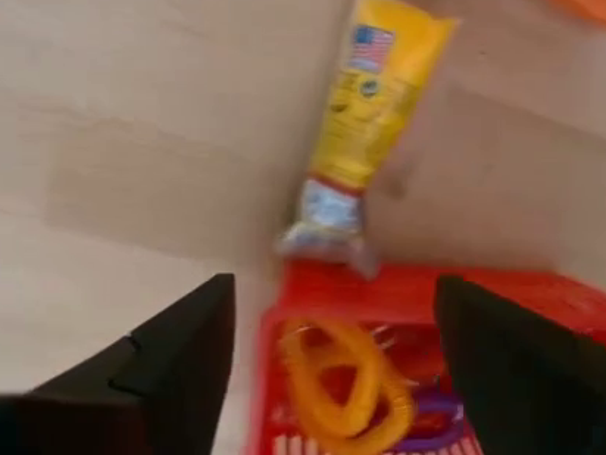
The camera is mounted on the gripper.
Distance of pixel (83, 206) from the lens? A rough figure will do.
approximately 18 centimeters
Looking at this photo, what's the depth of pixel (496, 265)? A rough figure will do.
approximately 21 centimeters
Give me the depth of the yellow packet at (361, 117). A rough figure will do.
approximately 15 centimeters
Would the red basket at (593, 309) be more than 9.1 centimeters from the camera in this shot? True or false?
true
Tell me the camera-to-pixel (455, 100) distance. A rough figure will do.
approximately 18 centimeters
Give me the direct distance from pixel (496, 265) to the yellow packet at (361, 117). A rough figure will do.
approximately 10 centimeters
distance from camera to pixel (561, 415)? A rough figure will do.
approximately 7 centimeters
